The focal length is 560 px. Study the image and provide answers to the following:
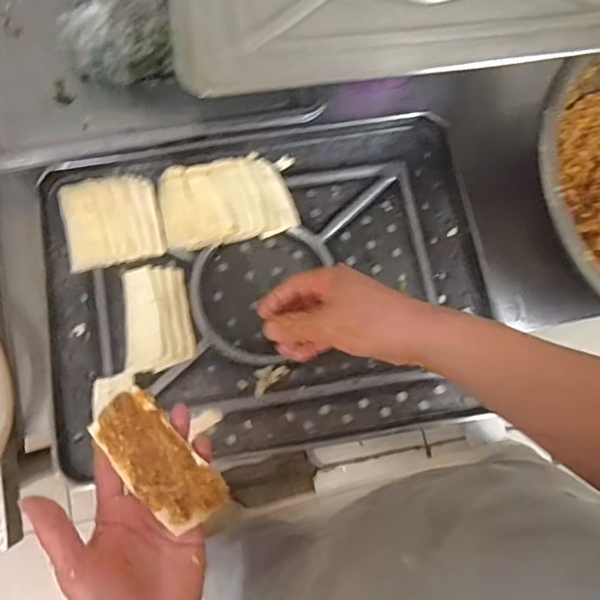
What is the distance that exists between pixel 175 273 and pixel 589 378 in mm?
492

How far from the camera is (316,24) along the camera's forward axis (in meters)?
0.596

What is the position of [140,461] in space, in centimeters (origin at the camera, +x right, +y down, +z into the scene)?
(-13.5, 13.3, 47.2)

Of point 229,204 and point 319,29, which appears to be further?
point 229,204

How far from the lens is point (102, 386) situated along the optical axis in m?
0.693

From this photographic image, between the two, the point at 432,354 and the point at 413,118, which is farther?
the point at 413,118

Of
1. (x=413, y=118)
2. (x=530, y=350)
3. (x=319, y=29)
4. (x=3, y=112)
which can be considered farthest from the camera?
(x=413, y=118)

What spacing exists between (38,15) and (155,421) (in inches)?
24.84

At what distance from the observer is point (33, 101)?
0.713 metres

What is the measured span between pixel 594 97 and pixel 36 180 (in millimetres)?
757

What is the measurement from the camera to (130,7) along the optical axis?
647mm

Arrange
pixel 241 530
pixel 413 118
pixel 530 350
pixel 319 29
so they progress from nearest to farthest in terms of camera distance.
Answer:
pixel 530 350
pixel 319 29
pixel 413 118
pixel 241 530

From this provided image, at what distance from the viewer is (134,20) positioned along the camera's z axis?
2.145 feet

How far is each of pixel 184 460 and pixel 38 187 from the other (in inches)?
17.48

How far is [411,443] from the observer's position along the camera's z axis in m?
1.466

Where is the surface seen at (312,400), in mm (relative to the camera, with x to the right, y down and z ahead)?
(13, 125, 730)

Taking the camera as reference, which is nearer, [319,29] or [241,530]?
[319,29]

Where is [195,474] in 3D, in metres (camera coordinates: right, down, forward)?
(-0.089, 0.144, 0.478)

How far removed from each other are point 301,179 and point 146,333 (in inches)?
11.69

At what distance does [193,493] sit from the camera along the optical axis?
475 mm

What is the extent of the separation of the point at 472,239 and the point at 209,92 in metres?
0.397

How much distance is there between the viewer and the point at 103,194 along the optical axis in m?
0.708

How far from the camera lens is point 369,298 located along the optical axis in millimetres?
476
